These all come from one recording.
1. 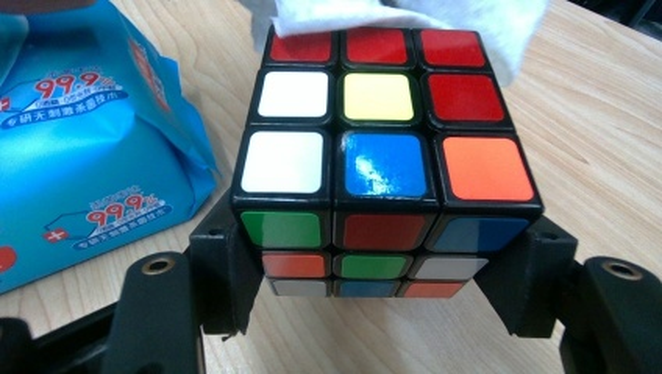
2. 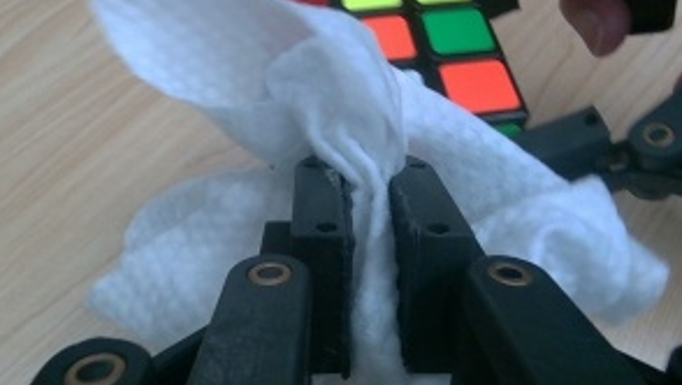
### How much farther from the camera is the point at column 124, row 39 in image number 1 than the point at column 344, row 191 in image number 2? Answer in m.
0.066 m.

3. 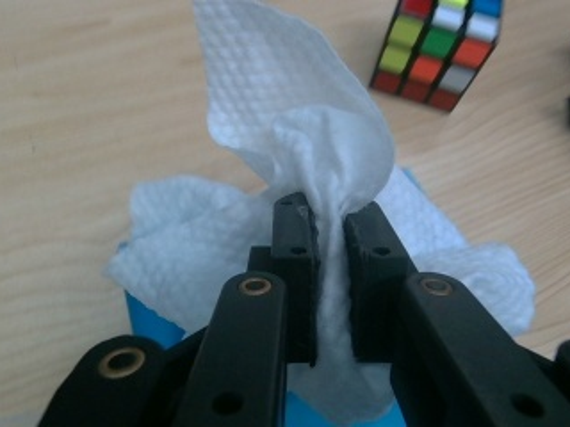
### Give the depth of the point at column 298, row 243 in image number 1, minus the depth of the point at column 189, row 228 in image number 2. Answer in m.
-0.056 m.

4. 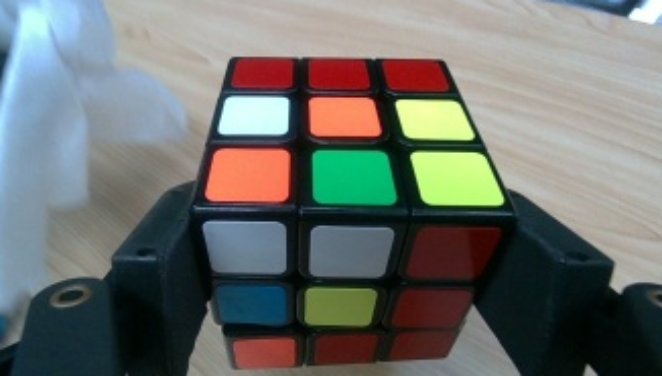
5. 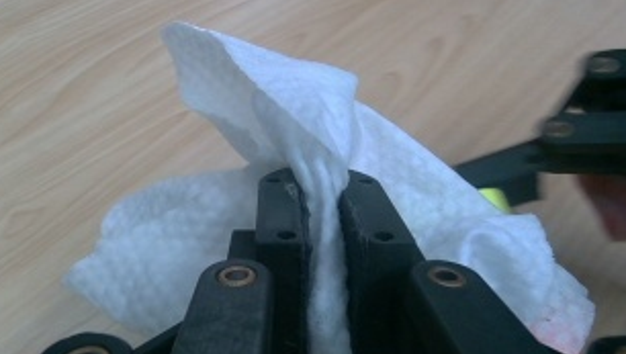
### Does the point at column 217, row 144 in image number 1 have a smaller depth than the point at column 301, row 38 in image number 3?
Nope.

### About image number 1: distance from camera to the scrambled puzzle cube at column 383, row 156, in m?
0.057 m.

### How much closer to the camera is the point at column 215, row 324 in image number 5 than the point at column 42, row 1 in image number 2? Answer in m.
0.206 m.

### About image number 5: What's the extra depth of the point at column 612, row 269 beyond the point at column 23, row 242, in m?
0.031 m.

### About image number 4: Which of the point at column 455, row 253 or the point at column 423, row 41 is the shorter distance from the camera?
The point at column 455, row 253.

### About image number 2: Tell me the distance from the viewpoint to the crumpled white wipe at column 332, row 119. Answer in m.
0.093 m.

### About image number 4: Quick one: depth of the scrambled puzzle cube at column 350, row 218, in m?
0.075 m.

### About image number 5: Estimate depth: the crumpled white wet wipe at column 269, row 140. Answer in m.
0.104 m.

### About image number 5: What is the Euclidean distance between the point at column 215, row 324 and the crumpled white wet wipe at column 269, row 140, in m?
0.053 m.

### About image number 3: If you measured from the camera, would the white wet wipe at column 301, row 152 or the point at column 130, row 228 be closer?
The white wet wipe at column 301, row 152.

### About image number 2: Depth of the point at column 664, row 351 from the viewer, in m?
0.200 m.

